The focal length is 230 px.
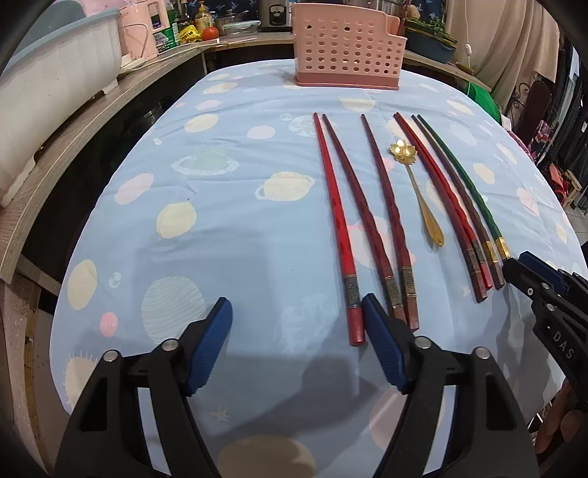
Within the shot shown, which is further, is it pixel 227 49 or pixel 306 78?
pixel 227 49

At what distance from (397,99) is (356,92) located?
0.212ft

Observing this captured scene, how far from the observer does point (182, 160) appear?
19.6 centimetres

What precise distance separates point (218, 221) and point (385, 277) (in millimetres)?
116

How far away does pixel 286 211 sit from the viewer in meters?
0.16

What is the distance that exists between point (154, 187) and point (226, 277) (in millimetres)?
123

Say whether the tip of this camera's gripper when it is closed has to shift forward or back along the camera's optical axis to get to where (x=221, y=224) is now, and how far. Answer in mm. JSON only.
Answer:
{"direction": "forward", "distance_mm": 21}

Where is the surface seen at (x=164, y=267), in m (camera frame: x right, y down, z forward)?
(-0.088, 0.019, 0.134)

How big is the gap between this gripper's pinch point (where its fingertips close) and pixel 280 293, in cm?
1.0

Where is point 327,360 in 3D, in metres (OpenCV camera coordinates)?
(0.017, 0.063, 0.104)

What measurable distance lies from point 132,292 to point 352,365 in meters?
0.15

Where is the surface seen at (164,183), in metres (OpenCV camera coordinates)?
(-0.121, -0.051, 0.179)

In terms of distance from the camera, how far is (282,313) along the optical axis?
0.12 m

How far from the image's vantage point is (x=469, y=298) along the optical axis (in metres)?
0.12

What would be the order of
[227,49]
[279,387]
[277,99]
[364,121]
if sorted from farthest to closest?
[227,49] > [277,99] > [364,121] > [279,387]

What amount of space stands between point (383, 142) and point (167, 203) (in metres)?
0.21

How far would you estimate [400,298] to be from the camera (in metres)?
0.12

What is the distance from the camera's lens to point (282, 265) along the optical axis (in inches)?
5.30

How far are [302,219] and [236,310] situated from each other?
0.07 m

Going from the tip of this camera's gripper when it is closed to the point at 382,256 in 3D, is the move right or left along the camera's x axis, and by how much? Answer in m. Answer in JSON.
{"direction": "right", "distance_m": 0.055}

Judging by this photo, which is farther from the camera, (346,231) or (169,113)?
(169,113)

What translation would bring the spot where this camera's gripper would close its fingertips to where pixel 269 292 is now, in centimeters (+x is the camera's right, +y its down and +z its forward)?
(-1.4, -0.4, -0.5)

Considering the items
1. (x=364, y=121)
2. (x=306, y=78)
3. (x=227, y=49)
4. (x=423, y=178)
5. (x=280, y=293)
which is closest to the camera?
(x=280, y=293)

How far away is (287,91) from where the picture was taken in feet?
0.93

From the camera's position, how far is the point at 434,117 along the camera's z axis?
24.5cm

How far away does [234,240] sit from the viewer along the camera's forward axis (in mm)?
145
